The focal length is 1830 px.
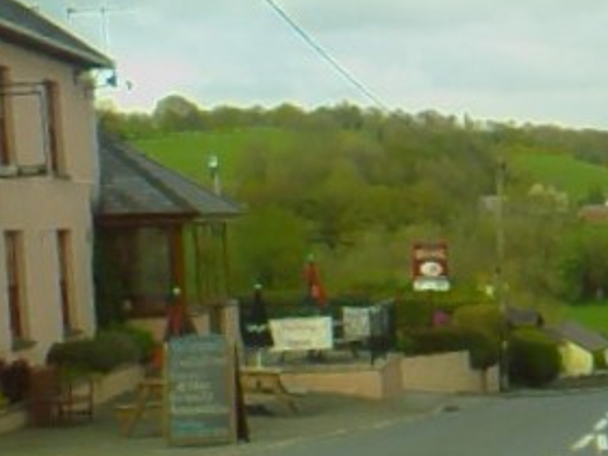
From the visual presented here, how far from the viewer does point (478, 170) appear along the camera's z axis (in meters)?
76.2

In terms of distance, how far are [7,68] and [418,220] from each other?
151ft

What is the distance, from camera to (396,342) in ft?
163

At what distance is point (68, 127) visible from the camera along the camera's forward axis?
3342cm

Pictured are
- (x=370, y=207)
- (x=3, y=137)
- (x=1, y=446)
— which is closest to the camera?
(x=1, y=446)

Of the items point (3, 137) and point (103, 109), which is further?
point (103, 109)

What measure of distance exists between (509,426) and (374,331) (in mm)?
10433

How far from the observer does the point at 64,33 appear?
35.1 meters

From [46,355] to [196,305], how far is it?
8.50 meters

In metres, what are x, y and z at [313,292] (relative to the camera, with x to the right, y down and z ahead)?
(0.22, 1.42, 40.63)

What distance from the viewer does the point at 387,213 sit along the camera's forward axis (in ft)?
241

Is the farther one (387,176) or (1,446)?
(387,176)

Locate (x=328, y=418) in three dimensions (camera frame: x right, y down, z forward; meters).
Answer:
(0.40, 3.09, 29.84)

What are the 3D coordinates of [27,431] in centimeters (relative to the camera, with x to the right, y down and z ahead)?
(-375, 276, 2520)

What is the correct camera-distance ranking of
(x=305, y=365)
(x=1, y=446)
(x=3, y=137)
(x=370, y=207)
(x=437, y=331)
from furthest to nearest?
1. (x=370, y=207)
2. (x=437, y=331)
3. (x=305, y=365)
4. (x=3, y=137)
5. (x=1, y=446)

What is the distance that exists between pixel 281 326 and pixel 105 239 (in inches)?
152

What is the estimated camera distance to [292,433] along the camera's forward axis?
25.6 m

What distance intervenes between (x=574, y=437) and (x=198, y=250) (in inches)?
600

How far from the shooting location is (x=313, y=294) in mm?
40787

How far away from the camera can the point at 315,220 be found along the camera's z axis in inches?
2898

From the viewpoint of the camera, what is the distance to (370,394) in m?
37.5

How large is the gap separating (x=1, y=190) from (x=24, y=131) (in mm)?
1848

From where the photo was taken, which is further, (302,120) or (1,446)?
(302,120)
